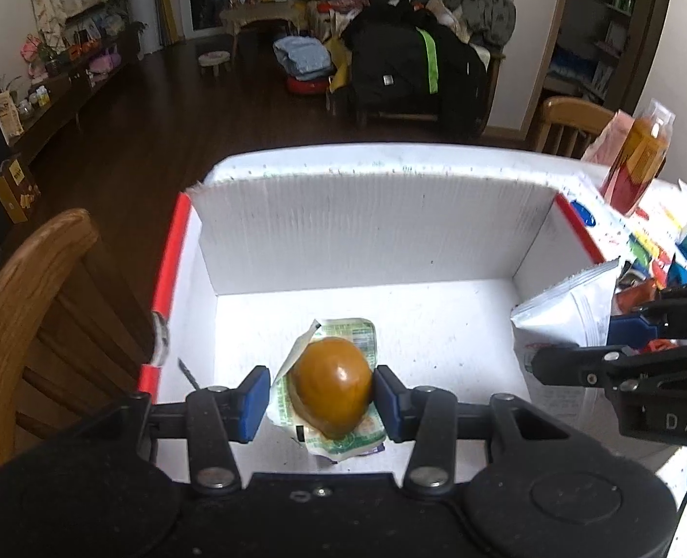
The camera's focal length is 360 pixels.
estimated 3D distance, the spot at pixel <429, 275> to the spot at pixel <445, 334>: 0.05 m
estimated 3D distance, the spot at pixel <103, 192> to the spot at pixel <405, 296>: 1.83 m
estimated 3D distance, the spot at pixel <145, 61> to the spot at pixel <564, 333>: 4.41 m
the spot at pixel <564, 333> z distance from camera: 0.15 m
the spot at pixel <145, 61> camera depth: 3.04 m
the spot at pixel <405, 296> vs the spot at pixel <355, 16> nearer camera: The spot at pixel <405, 296>
